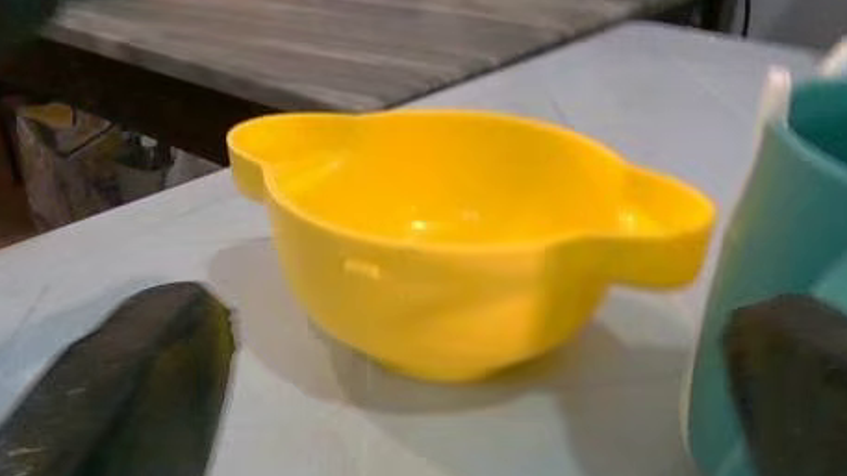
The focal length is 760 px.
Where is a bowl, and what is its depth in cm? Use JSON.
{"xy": [395, 252], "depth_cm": 17.3}
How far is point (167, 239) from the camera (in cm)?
28.2
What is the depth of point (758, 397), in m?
0.092
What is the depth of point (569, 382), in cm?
22.0
